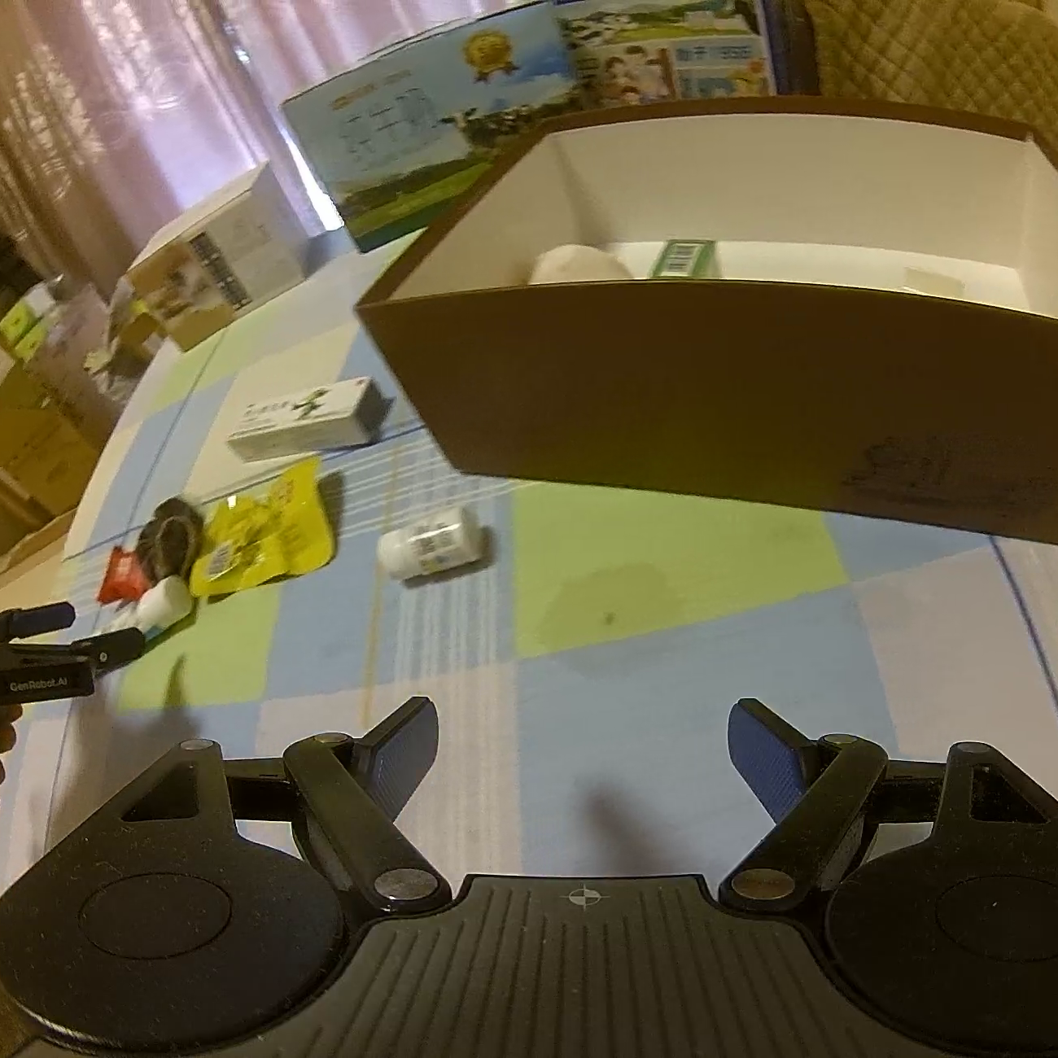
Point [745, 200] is 3.7 cm above the table.
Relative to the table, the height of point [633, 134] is 9.5 cm.
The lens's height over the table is 23.0 cm.
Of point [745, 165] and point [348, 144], point [348, 144] is higher.
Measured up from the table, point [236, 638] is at 0.0 cm.
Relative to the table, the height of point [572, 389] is 6.6 cm.
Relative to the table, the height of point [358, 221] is 4.1 cm.
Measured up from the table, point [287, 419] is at 2.4 cm.
